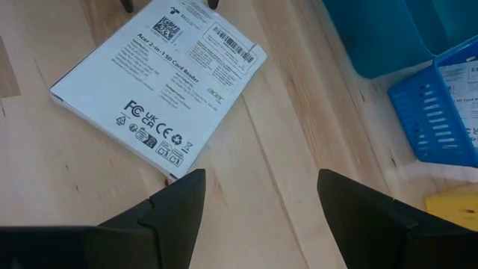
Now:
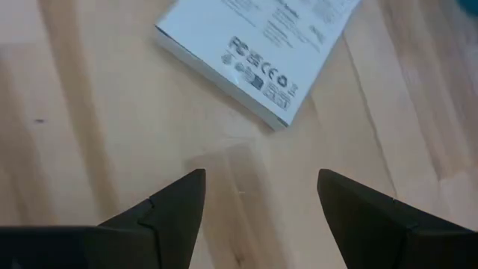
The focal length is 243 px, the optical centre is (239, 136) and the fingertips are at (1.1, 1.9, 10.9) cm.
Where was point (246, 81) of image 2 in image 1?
[139, 141]
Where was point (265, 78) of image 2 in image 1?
[159, 137]
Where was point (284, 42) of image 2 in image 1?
[181, 103]
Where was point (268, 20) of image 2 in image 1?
[166, 84]
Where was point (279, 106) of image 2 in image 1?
[172, 162]
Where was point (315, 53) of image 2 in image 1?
[212, 113]
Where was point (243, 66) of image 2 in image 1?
[138, 126]
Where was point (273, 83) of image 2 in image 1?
[167, 141]
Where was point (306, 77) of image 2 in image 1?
[201, 135]
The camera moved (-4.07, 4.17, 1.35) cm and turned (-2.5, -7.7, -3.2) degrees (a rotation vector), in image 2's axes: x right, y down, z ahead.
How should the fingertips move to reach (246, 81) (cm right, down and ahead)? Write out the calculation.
Same point in image 1: (139, 141)
Lens distortion: small
With the camera's turn undone = (139, 141) rotated by (2.5, 7.7, 3.2) degrees = (176, 126)
Shift in x = 176 - 246 = -70 px
Pixels from centre = 176 - 239 = -63 px
Depth = (focal length · move right - pixels from centre · move ahead) / shift = (243 · (-4.07) - (-63) · 1.35) / (-70) = (-989.01 - (-85.05)) / (-70) = -903.96 / (-70) = 12.9 cm
Right of the camera = (x - centre x) · depth / focal length = (246 - 239) · 12.9 / 243 = 0.4 cm
Down from the camera = (y - centre y) · depth / focal length = (81 - 136) · 12.9 / 243 = -2.9 cm
Offset = (right, down, depth) - fingertips = (0.4, -2.9, 12.9) - (1.1, 1.9, 10.9) = (-0.7, -4.8, 2.0) cm
Would the fingertips close on that exact spot? no
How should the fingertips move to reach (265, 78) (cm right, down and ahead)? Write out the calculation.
Same point in image 1: (159, 137)
Lens distortion: small
With the camera's turn undone = (159, 137) rotated by (2.5, 7.7, 3.2) degrees = (194, 123)
Shift in x = 194 - 265 = -71 px
Pixels from centre = 194 - 239 = -45 px
Depth = (focal length · move right - pixels from centre · move ahead) / shift = (243 · (-4.07) - (-45) · 1.35) / (-71) = (-989.01 - (-60.75)) / (-71) = -928.26 / (-71) = 13.1 cm
Right of the camera = (x - centre x) · depth / focal length = (265 - 239) · 13.1 / 243 = 1.4 cm
Down from the camera = (y - centre y) · depth / focal length = (78 - 136) · 13.1 / 243 = -3.1 cm
Offset = (right, down, depth) - fingertips = (1.4, -3.1, 13.1) - (1.1, 1.9, 10.9) = (0.3, -5.0, 2.2) cm
Would the fingertips close on that exact spot? no
